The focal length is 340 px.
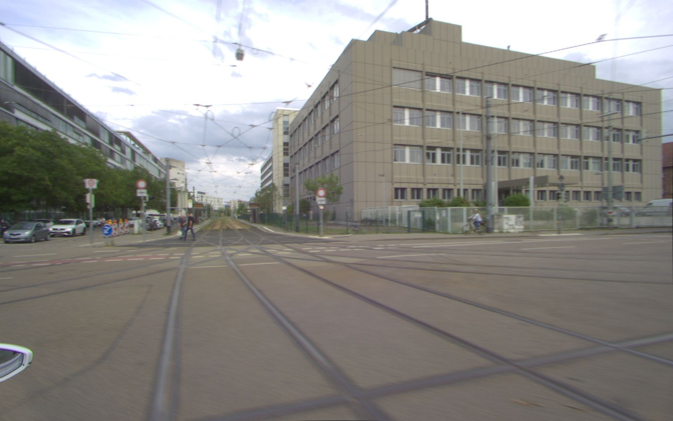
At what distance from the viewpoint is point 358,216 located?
41.5 m

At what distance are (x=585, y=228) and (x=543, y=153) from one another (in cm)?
2534

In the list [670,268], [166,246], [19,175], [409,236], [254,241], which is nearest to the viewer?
[670,268]

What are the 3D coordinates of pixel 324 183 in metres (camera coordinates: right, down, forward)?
(-1.09, -2.79, 29.76)

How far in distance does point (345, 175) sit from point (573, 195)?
38.0m

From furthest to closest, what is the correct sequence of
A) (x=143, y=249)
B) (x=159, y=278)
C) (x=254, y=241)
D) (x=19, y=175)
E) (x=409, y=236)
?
1. (x=19, y=175)
2. (x=409, y=236)
3. (x=254, y=241)
4. (x=143, y=249)
5. (x=159, y=278)

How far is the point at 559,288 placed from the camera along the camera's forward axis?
21.9 feet

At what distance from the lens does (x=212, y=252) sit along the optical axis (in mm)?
14484

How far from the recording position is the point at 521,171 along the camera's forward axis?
4965cm

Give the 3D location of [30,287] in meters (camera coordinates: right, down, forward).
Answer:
(-6.64, 1.47, 7.46)

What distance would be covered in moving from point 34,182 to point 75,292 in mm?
34993

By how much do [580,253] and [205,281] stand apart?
43.4ft

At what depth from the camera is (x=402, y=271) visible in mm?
9008

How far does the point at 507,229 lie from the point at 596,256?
49.7ft

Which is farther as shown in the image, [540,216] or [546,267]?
[540,216]

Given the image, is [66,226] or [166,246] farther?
[66,226]

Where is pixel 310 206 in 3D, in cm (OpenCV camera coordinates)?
(-439, -159, 5672)

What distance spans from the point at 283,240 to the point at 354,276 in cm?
1361

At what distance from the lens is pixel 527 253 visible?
12839 mm

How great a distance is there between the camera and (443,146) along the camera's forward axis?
4536 cm

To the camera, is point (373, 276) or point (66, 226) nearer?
point (373, 276)

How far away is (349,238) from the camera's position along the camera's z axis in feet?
73.4

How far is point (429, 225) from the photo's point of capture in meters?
28.2
